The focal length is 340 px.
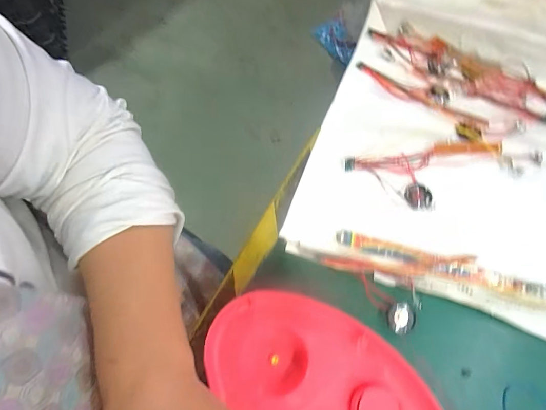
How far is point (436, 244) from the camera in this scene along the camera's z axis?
338 mm

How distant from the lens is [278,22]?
1.834m

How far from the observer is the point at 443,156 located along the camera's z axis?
36.4 cm

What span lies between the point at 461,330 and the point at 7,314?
1.151 feet

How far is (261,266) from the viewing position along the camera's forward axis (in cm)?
35.6

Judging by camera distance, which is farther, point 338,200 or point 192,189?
point 192,189

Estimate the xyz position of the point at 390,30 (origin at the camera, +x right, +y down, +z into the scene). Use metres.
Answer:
(0.152, -0.223, 0.455)

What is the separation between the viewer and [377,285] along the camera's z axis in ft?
1.107

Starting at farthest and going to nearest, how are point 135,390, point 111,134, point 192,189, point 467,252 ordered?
point 192,189 → point 467,252 → point 111,134 → point 135,390

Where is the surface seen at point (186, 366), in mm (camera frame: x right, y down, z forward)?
(-55, 104, 214)

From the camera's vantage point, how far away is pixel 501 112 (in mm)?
407

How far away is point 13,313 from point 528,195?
43.2cm

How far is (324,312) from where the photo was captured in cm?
28.3

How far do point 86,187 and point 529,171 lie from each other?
41.7 cm

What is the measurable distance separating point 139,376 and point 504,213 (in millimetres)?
356

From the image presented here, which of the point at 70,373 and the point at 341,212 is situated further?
the point at 341,212

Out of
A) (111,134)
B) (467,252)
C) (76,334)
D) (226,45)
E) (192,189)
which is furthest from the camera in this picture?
(226,45)

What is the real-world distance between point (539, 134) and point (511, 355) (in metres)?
0.245

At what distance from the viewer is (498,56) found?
42.6 cm

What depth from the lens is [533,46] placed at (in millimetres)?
405

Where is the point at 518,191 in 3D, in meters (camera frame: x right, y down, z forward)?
(0.252, -0.012, 0.349)

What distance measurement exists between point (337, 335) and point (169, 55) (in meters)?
1.465

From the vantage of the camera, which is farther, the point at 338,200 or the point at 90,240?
the point at 338,200
